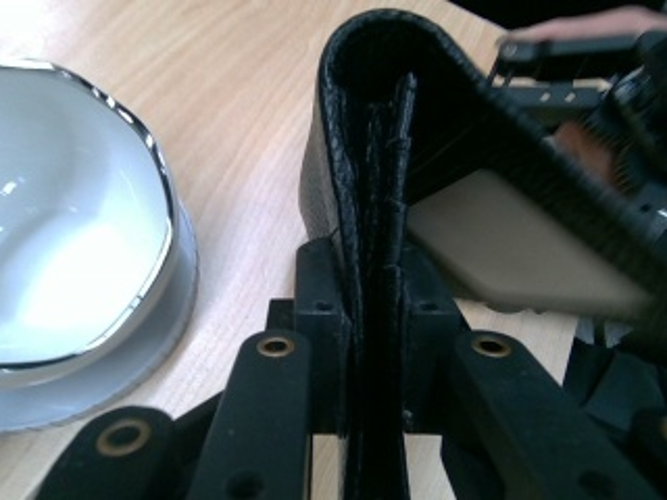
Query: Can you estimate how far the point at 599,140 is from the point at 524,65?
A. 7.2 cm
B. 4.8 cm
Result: B
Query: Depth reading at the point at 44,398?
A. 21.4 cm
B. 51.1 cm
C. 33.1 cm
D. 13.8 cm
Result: A
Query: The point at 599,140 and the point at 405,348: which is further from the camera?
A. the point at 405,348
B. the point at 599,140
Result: B
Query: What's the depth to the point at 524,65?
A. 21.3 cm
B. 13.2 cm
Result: A
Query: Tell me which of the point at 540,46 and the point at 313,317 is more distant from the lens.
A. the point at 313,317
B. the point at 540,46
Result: B
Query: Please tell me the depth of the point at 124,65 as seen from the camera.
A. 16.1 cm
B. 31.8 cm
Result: B
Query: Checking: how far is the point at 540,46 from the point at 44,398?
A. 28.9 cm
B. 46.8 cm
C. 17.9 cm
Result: A
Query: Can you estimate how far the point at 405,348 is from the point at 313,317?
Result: 1.7 cm
